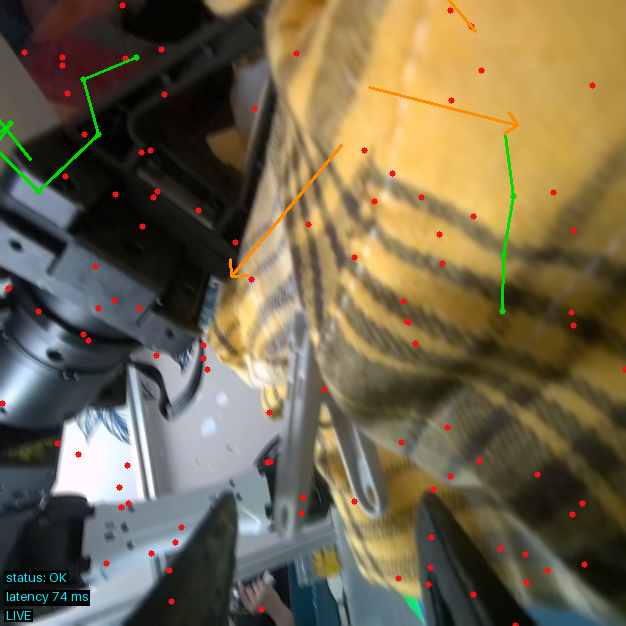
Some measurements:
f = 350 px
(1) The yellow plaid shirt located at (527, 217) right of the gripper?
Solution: yes
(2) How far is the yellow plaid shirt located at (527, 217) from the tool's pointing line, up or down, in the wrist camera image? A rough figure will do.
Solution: up 8 cm
